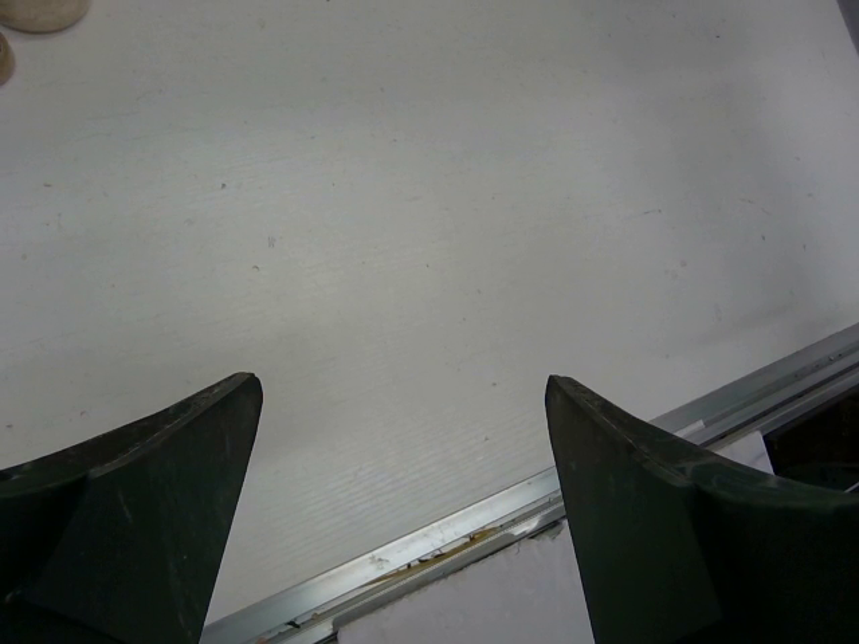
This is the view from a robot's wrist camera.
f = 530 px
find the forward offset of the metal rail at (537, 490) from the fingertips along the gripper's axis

About 6.2 cm, forward only.

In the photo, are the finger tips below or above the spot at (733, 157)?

In the photo, the finger tips are below the spot at (733, 157).

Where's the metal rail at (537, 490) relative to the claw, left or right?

Right, no doubt.

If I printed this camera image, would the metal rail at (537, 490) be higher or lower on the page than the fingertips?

The metal rail at (537, 490) is lower in the camera image.

